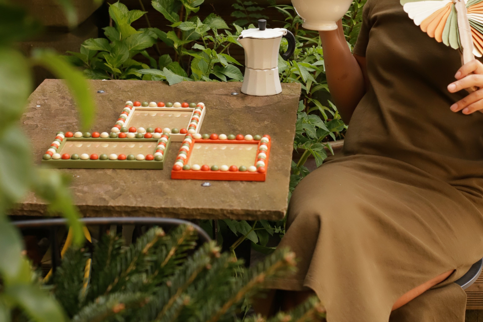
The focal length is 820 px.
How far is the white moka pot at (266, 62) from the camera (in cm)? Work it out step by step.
Edge pixels: (265, 20), (265, 95)
Physical span: about 19.0 cm
Span in pixels = 95 - 20 = 75 px
Depth = focal length * physical span / span in pixels = 820 * 19.0 / 75 = 207.7 cm
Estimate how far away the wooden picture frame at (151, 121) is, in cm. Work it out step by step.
Edge pixels: (117, 119), (203, 119)
Physical span: about 20.1 cm
Span in pixels = 203 - 117 = 86 px
Depth = focal length * physical span / span in pixels = 820 * 20.1 / 86 = 191.7 cm
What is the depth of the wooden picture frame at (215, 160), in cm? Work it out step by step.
Edge pixels: (177, 156), (268, 158)
Physical span: about 19.1 cm
Span in pixels = sqrt((268 - 177)^2 + (158 - 156)^2) = 91 px
Depth = focal length * physical span / span in pixels = 820 * 19.1 / 91 = 172.1 cm
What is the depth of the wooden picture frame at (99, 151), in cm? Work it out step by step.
Edge pixels: (44, 153), (167, 153)
Physical span: about 25.6 cm
Span in pixels = 167 - 44 = 123 px
Depth = focal length * physical span / span in pixels = 820 * 25.6 / 123 = 170.7 cm
